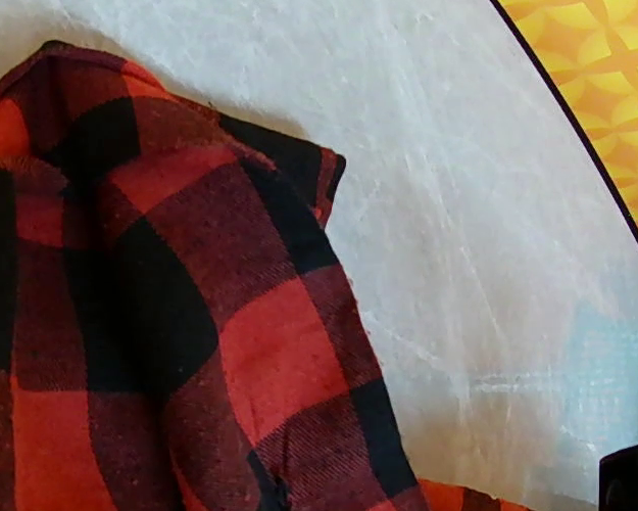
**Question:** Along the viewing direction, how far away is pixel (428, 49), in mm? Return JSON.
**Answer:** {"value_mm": 344}

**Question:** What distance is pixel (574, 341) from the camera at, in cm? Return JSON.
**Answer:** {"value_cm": 45.9}

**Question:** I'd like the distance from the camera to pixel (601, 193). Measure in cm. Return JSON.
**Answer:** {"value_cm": 55.0}

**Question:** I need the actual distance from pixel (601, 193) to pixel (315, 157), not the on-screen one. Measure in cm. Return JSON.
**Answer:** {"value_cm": 39.3}

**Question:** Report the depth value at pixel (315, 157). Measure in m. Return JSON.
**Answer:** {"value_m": 0.242}

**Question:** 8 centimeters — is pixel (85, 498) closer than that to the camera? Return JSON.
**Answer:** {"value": false}

